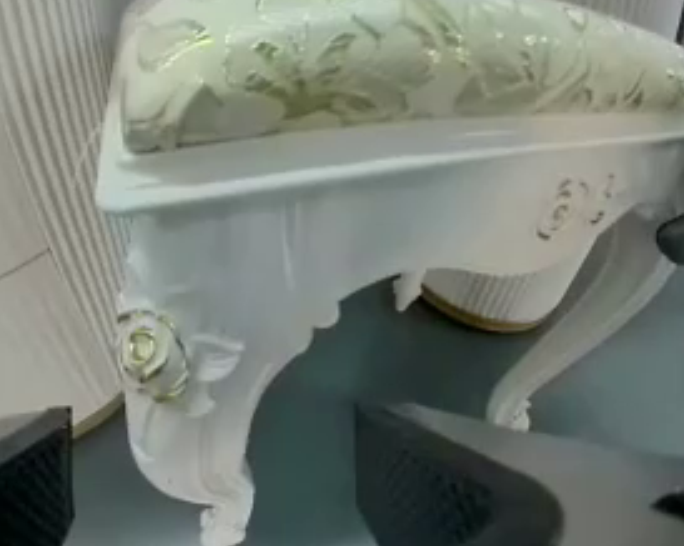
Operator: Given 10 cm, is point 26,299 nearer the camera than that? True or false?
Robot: false
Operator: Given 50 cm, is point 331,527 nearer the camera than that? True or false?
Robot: true
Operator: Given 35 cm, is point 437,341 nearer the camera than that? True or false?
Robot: false
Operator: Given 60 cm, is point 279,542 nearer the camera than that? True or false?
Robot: true
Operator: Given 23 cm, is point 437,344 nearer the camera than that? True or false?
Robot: false
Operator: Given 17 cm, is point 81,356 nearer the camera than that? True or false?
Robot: false
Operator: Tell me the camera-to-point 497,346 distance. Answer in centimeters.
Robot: Point 497,346 has a depth from the camera of 55.2 cm.
